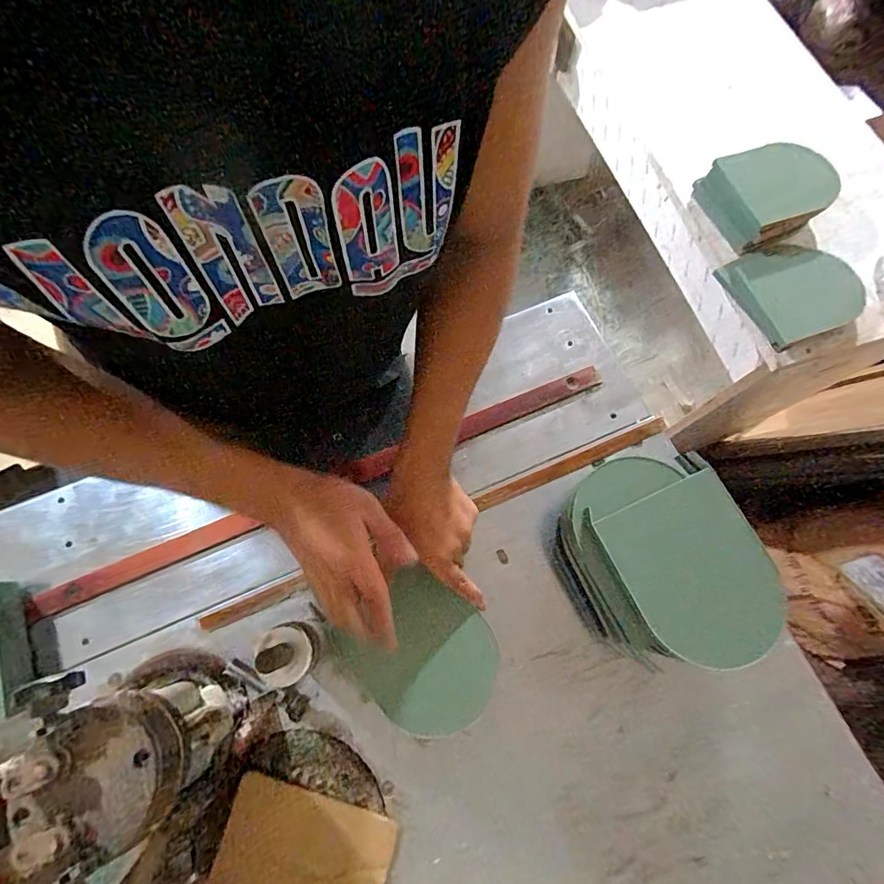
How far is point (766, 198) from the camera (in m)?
0.691
